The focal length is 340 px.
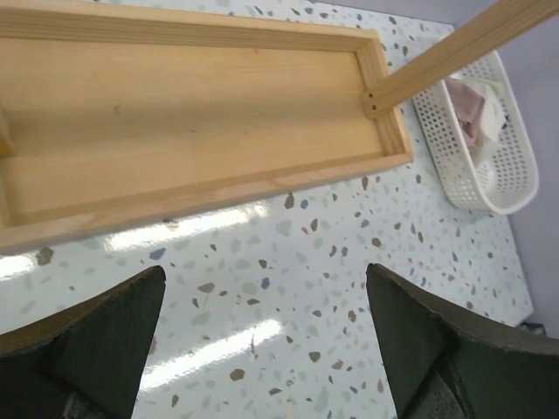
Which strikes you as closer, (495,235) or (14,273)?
(14,273)

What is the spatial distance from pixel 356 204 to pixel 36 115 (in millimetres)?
444

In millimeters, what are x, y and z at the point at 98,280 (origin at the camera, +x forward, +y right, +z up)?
(363, -201, -73)

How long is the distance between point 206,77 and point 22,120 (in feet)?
0.716

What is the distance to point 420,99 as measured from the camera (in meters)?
0.654

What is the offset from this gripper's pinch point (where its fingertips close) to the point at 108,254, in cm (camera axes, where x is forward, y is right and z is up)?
(22.4, -18.6, -2.2)

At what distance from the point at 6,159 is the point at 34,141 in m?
0.030

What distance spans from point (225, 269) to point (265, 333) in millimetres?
101

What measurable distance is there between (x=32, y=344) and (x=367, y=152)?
1.859ft

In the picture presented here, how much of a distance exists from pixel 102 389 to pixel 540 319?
0.965 metres

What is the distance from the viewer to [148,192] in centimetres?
40.0

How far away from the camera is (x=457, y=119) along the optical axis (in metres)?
0.608

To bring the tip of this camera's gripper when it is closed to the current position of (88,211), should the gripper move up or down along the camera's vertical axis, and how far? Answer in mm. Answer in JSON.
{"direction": "up", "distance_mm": 25}

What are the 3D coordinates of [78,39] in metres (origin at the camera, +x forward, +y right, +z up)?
(0.384, -0.236, 0.197)

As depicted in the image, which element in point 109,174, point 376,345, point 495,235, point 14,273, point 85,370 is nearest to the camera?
point 85,370

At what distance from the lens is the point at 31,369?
0.068 m

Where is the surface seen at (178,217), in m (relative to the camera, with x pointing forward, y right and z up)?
(0.416, -0.130, -0.007)

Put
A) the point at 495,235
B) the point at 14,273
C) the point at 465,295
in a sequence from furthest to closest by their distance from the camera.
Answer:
1. the point at 495,235
2. the point at 465,295
3. the point at 14,273

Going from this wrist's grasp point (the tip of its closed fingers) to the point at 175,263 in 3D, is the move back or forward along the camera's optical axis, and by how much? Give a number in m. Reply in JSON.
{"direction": "forward", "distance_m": 0.258}

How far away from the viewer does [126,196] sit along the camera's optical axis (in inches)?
15.21

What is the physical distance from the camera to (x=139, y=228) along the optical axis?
1.285 feet

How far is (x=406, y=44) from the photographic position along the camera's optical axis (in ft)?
2.321

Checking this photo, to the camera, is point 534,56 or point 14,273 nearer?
point 14,273

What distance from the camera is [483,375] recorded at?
0.213 ft

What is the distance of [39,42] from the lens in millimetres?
368

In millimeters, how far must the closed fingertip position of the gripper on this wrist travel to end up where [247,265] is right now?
309
